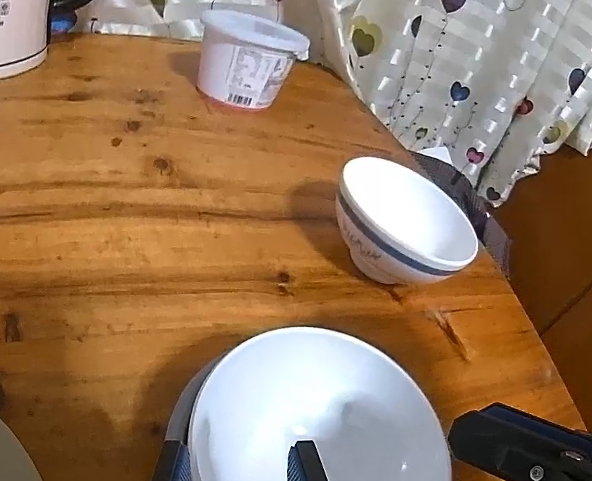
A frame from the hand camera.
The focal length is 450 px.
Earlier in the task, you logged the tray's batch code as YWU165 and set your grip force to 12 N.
Estimate how far from the lens point <232, 78> is. Answer in cm. Format: JSON

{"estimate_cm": 44.6}

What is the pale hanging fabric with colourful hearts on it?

A curtain

Point <164, 215> or point <112, 326>, which one's closer? Format: JSON

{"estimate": "point <112, 326>"}

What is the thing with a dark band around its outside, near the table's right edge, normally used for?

It is normally used for holding food such as rice or soup.

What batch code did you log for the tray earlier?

I logged the tray's batch code as YWU165.

Depth-wise, the table seen at <19, 216> or the white bowl seen at <310, 413>: which comes first? Format: JSON

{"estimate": "white bowl"}

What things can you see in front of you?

I can see a wooden table, white bowls, a lidded plastic tub with a label, and a curtain with a heart pattern.

camera to point <217, 296> longer than camera to point <402, 3>? Format: JSON

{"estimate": false}

